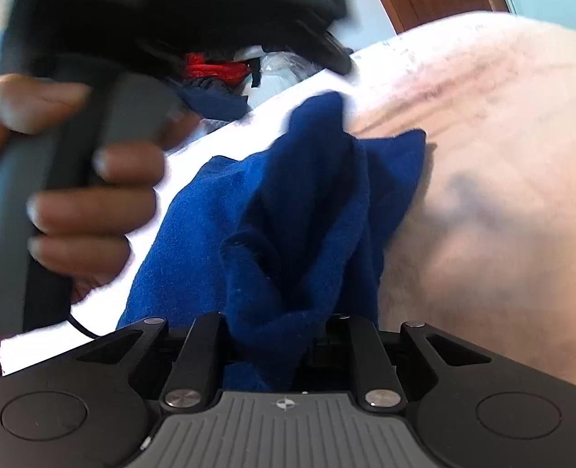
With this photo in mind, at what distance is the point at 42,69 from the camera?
91mm

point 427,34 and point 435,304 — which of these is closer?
point 435,304

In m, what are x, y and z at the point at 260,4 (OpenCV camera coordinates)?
(-0.011, -0.091, 0.113)

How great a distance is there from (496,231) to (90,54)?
0.21 m

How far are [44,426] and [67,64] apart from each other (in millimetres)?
120

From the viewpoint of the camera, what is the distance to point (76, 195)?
97 mm

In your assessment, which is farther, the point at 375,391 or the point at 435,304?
the point at 435,304

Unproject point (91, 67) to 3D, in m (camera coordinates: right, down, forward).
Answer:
(-0.077, -0.064, 0.105)

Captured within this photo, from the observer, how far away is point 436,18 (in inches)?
72.43

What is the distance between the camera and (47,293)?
0.10 m

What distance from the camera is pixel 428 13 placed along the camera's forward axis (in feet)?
5.99

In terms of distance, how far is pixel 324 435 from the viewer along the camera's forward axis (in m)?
0.05

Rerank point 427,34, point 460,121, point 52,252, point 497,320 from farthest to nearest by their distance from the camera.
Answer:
point 427,34 → point 460,121 → point 497,320 → point 52,252

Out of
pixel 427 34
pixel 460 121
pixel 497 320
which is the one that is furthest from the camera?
pixel 427 34

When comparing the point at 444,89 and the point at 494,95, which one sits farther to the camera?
the point at 444,89

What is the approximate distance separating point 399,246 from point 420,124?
5.82 inches

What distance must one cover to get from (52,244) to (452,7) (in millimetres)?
2587

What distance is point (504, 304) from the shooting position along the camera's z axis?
12.4cm

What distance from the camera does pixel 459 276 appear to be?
150 millimetres

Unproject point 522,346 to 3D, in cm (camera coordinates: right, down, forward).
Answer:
(9.3, 4.5, 10.5)

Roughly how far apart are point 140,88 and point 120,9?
40 millimetres

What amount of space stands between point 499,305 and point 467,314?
0.052 ft

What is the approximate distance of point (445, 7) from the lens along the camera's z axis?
1.77 meters
